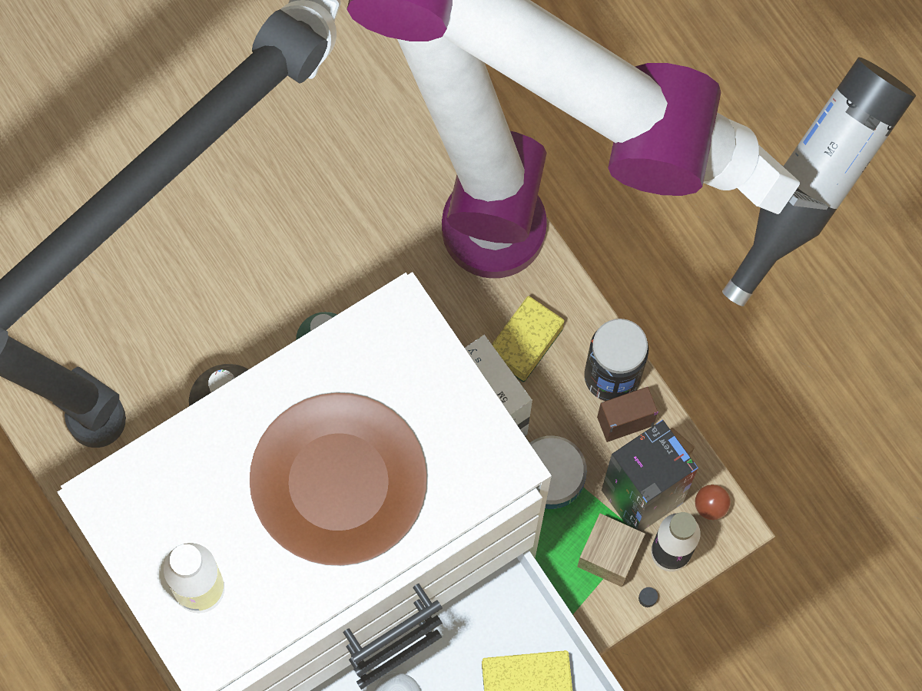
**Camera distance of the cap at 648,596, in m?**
3.00 meters.

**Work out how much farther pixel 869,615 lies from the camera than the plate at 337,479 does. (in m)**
1.36 meters.

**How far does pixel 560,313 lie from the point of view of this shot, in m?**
3.11 meters.

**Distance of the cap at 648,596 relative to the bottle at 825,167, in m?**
0.58 meters.

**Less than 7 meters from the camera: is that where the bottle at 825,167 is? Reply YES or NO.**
YES.

